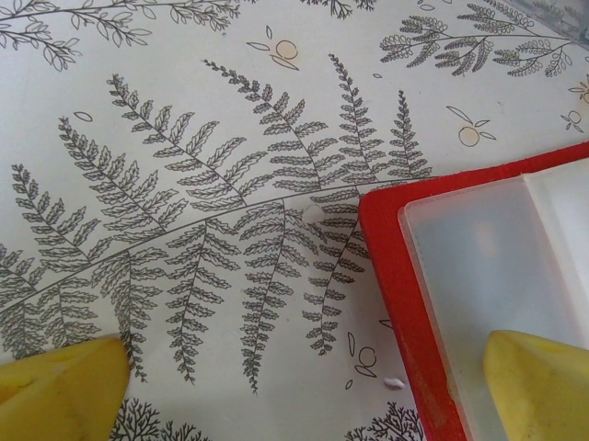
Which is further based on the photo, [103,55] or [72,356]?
[103,55]

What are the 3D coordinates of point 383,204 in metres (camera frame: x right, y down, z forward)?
(0.025, -0.005, 0.105)

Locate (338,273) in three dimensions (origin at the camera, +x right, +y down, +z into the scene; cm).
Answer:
(1.3, 1.6, 11.3)

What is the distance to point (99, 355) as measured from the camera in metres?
0.08

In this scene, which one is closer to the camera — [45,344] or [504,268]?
[45,344]

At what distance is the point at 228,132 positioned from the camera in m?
0.11

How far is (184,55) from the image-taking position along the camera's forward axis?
115mm

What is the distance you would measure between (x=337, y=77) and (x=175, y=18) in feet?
0.19

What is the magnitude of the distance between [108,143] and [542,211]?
146 millimetres

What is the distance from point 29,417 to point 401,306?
0.281ft

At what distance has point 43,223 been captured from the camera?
0.10 m

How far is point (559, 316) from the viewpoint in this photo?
0.390 feet

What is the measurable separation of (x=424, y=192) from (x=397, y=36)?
2.57 inches

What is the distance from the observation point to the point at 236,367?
10.2 cm

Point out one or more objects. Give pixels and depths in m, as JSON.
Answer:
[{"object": "fern-print table", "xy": [184, 230], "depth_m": 0.106}]

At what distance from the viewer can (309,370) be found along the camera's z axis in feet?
0.35

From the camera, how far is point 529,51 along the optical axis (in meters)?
0.15
